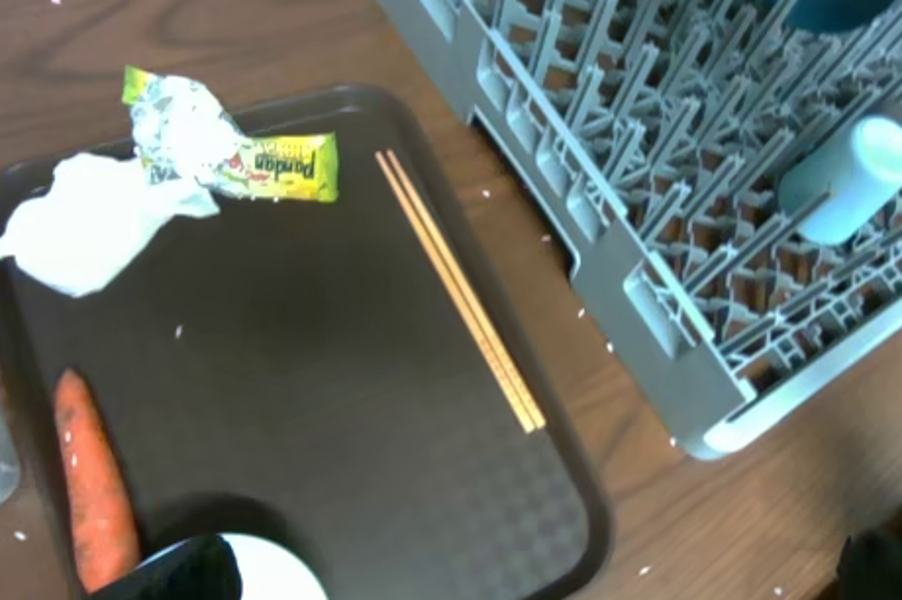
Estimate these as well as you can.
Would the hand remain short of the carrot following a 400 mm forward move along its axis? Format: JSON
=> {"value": false}
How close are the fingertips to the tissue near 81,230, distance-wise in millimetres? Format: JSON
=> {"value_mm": 433}
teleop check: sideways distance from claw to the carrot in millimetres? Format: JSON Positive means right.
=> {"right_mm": -238}
